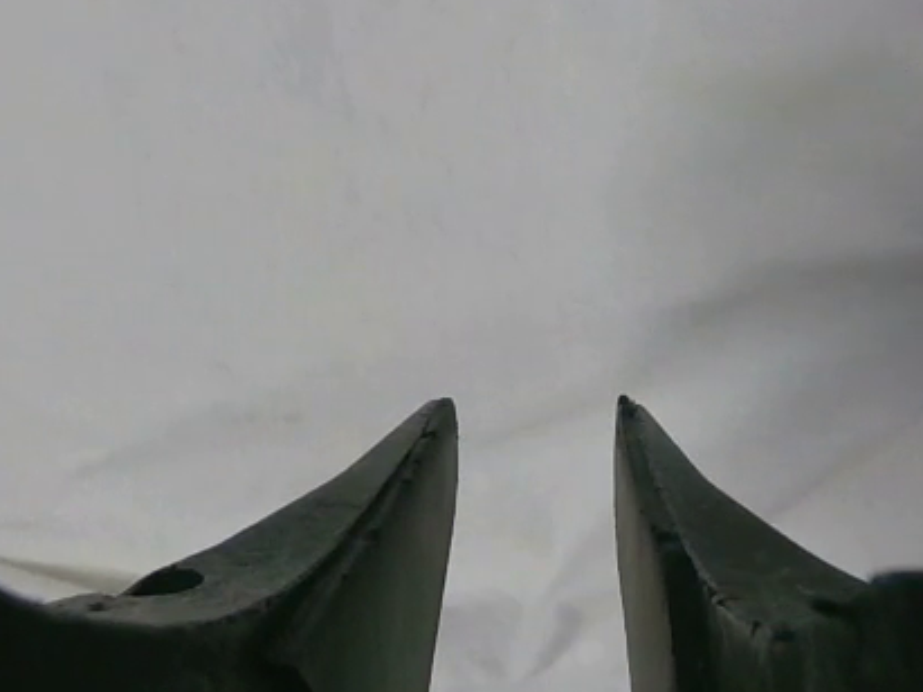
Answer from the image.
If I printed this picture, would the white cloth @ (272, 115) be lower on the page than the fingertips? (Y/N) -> N
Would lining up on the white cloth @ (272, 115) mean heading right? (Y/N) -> N
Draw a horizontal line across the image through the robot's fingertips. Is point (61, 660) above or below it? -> below
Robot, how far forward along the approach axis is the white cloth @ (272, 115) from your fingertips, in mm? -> approximately 105mm
